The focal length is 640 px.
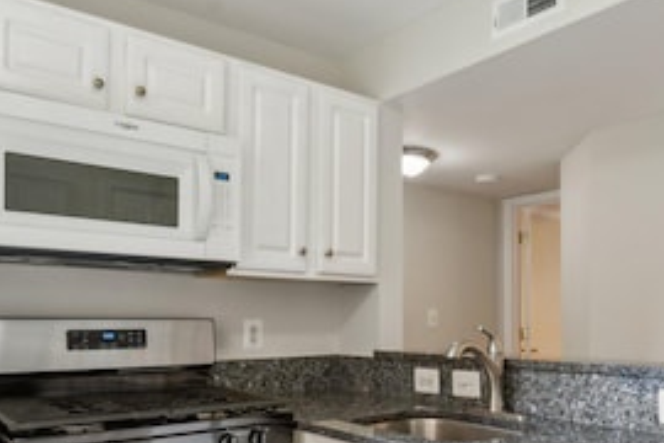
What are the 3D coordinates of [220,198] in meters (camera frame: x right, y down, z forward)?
(-0.36, -0.06, 2.19)

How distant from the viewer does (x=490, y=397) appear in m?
2.03

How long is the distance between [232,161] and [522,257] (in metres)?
3.37

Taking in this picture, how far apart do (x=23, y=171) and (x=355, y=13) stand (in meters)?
1.36

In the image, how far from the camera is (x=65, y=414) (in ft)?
5.69

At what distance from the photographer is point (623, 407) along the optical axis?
1.68 metres

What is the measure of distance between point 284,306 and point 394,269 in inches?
19.7

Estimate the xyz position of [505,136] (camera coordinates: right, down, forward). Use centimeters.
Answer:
(89, -40, 331)

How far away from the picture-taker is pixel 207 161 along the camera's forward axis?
2.17m

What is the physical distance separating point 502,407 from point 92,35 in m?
1.70

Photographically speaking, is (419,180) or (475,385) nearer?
(475,385)

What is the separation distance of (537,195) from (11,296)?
12.4 ft

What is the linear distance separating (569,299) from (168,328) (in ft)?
6.99

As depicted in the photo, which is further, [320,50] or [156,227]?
[320,50]

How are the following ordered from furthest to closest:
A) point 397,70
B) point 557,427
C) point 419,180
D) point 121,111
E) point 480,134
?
1. point 419,180
2. point 480,134
3. point 397,70
4. point 121,111
5. point 557,427

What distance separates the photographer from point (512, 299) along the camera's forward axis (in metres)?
4.91

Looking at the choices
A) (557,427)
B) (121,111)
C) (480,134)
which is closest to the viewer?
(557,427)

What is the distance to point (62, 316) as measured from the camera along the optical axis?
220 centimetres

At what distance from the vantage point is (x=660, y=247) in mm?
2859

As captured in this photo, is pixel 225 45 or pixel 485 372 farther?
pixel 225 45

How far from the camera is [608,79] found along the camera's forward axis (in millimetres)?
2495

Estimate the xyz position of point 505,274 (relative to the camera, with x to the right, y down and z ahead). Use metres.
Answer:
(1.39, 0.44, 4.98)

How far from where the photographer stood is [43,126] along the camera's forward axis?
192 cm
